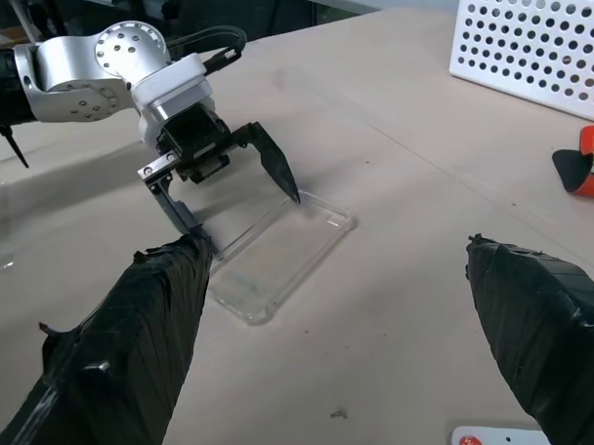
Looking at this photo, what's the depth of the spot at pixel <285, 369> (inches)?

Approx. 8.4 inches

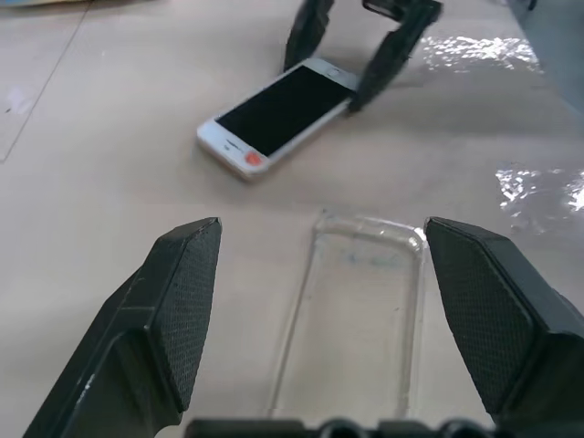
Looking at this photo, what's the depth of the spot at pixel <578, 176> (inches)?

Approx. 8.5 inches

